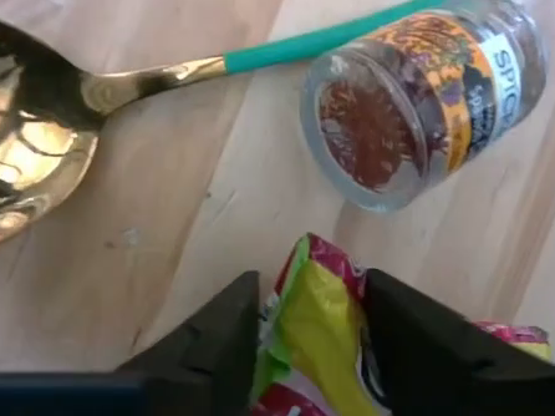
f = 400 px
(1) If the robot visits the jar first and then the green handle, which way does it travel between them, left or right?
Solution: left
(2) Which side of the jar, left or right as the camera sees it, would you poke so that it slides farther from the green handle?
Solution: left
